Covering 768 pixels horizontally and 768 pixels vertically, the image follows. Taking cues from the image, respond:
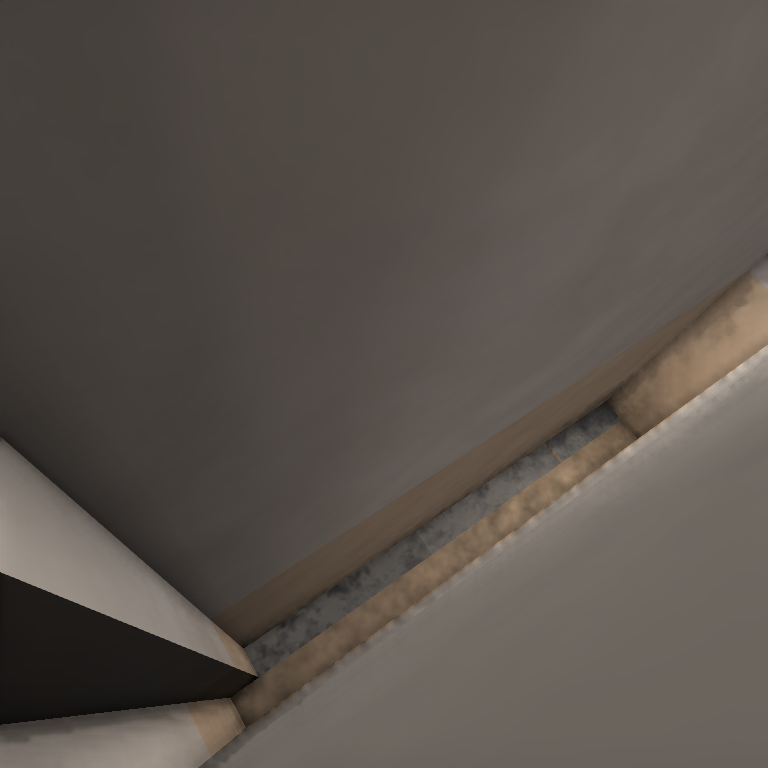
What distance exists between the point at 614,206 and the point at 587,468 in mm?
1952

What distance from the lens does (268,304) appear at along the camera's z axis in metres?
0.365

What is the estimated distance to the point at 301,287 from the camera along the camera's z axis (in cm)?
37.1

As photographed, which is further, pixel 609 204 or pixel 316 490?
pixel 316 490

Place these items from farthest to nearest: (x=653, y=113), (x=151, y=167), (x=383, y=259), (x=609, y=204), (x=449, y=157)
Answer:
(x=609, y=204)
(x=653, y=113)
(x=383, y=259)
(x=449, y=157)
(x=151, y=167)

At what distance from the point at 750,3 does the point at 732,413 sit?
404 millimetres

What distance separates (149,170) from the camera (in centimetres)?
23.5

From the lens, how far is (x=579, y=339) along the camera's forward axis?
105.6 centimetres

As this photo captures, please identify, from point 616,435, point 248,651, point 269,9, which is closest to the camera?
point 269,9

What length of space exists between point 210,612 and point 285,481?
52.4 cm

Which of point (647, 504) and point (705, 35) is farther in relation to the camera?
point (705, 35)

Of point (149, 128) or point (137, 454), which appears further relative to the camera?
point (137, 454)

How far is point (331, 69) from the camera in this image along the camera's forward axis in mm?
248

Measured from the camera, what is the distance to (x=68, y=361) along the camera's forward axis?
298mm

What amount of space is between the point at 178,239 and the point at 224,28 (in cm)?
9.7

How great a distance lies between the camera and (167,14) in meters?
0.191

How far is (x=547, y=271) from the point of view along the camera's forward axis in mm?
637

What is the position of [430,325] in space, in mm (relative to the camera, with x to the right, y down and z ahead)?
(44, -55, 559)

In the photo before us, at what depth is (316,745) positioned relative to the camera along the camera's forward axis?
110mm

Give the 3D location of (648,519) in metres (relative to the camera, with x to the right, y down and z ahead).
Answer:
(0.040, 0.020, 0.089)

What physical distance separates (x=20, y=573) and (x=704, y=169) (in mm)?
745

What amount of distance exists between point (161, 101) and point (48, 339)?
0.128m

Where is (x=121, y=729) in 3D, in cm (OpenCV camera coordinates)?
(-27.7, 36.4, 62.6)
